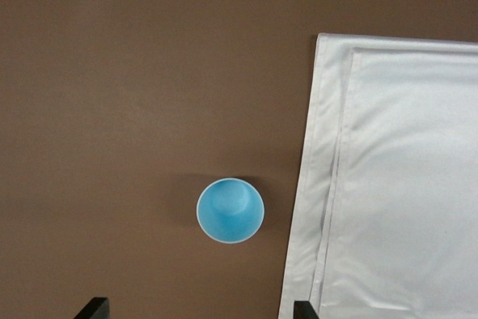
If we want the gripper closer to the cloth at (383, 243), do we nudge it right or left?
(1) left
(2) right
(2) right
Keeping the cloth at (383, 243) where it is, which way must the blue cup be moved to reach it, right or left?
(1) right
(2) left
(1) right
